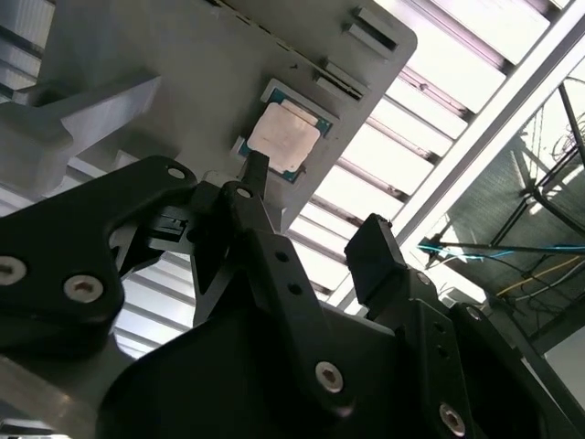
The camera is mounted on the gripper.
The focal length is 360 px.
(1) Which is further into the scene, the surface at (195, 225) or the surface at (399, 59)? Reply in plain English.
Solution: The surface at (399, 59).
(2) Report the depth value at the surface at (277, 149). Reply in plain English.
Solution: Estimated at 26.5 cm.
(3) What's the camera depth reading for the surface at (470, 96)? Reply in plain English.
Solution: 26.7 cm from the camera.
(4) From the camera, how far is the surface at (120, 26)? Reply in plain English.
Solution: Close to 24.0 cm.
